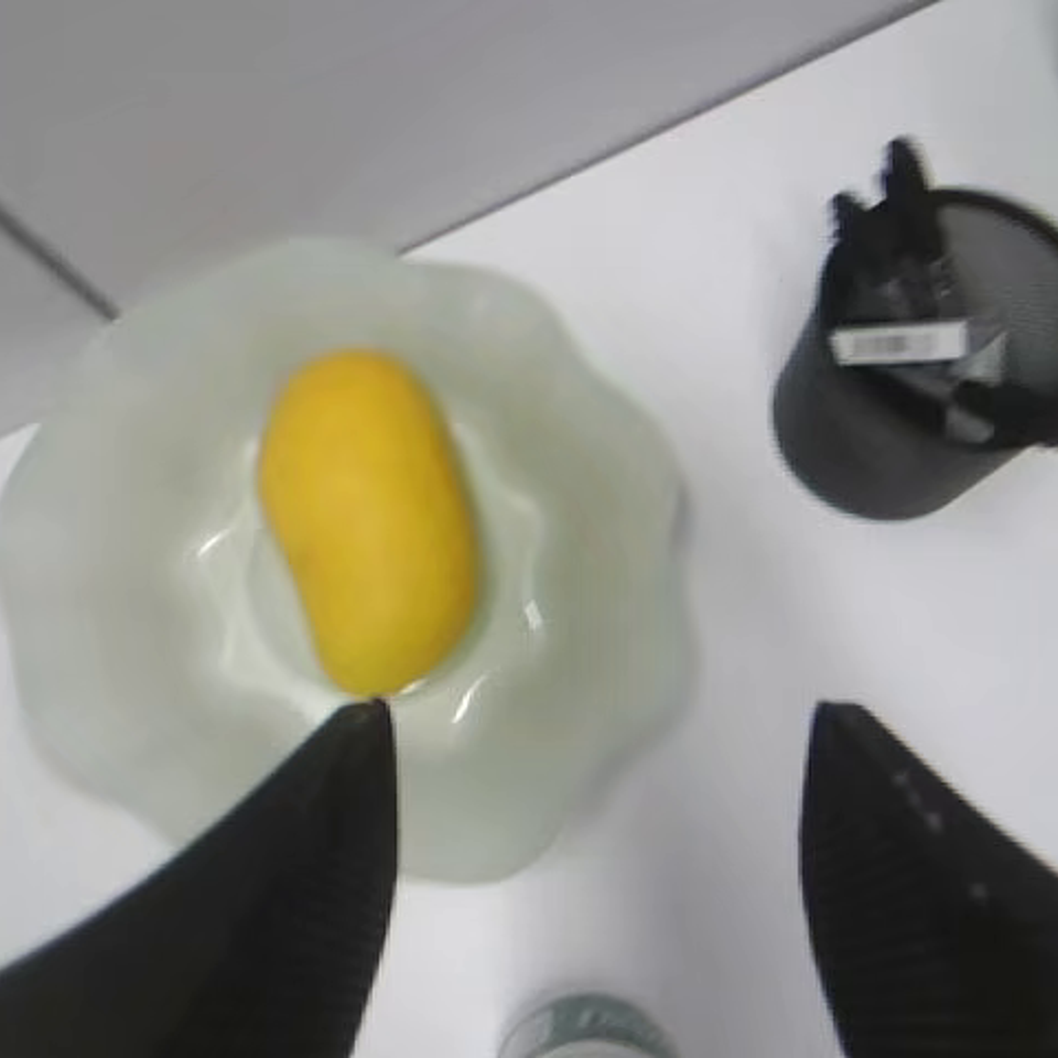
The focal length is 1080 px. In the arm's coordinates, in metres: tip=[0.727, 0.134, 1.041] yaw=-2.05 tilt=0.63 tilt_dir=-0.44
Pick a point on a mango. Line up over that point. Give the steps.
Mango: pixel (362, 494)
Going straight down, the gripper lands at: (597, 789)
Gap right in the image ≈ -0.074 m
Gap up in the image ≈ 0.088 m
Image right, in the arm's axes = (cos(yaw), sin(yaw)) = (cos(-2.05), sin(-2.05)) = (-0.461, -0.887)
Image up, in the arm's axes = (-sin(yaw), cos(yaw)) = (0.887, -0.461)
Move = gap right × image right + gap up × image up = -0.074 × (-0.461, -0.887) + 0.088 × (0.887, -0.461) = (0.112, 0.025) m
New position = tip + move = (0.727, 0.134) + (0.112, 0.025) = (0.839, 0.159) m
Length of the move = √(0.112² + 0.025²) = 0.115 m
Lined up already (within 0.02 m)? 0.115 ≥ 0.02, so no
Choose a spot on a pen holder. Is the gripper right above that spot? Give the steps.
Pen holder: pixel (882, 463)
Going straight down, the gripper lands at: (597, 789)
Gap right in the image ≈ 0.087 m
Gap up in the image ≈ 0.098 m
Image right, in the arm's axes = (cos(yaw), sin(yaw)) = (cos(-2.05), sin(-2.05)) = (-0.461, -0.887)
Image up, in the arm's axes = (-sin(yaw), cos(yaw)) = (0.887, -0.461)
Move = gap right × image right + gap up × image up = 0.087 × (-0.461, -0.887) + 0.098 × (0.887, -0.461) = (0.047, -0.122) m
New position = tip + move = (0.727, 0.134) + (0.047, -0.122) = (0.774, 0.012) m
Length of the move = √(0.047² + (-0.122)²) = 0.131 m
Lined up (within 0.02 m)? 0.131 ≥ 0.02, so no
